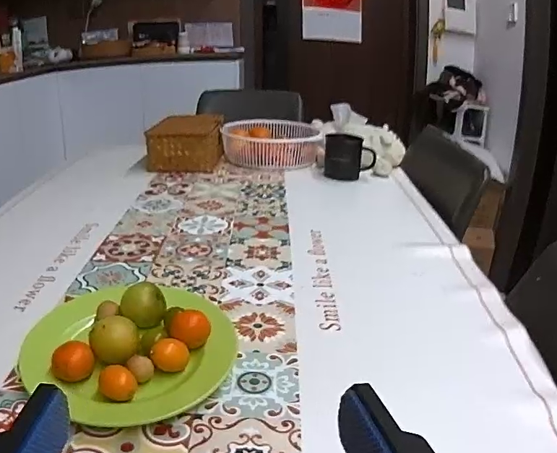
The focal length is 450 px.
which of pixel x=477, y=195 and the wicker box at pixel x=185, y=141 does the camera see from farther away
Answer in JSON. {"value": "wicker box at pixel x=185, y=141"}
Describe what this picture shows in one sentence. A long table with a white cloth and a patterned tile design down the middle holds a green plate of fruit in front, with a wicker box, a white plastic basket and a dark mug farther back.
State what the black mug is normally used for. It is normally used for holding drinks such as coffee or tea.
